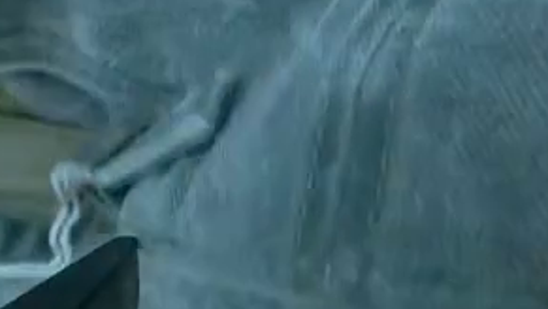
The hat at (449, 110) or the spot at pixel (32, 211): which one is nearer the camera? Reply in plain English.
From the camera's viewpoint, the closer of the hat at (449, 110) and the spot at pixel (32, 211) is the hat at (449, 110).
